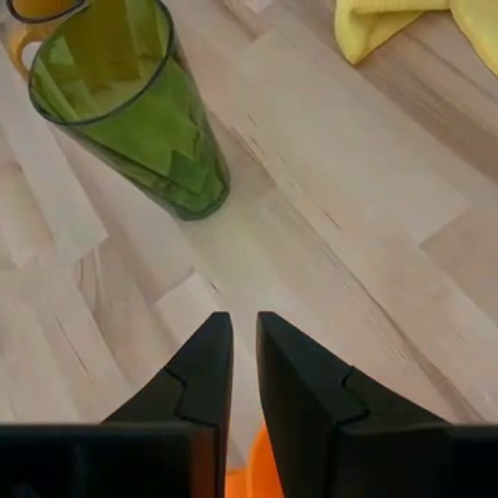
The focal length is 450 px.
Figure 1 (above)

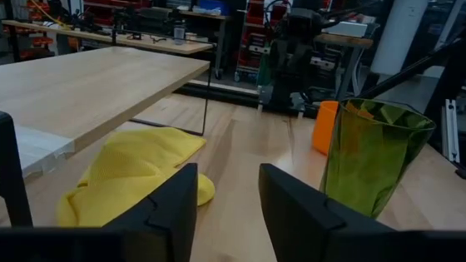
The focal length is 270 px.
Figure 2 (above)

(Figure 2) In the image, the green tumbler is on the right.
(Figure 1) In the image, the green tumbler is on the left.
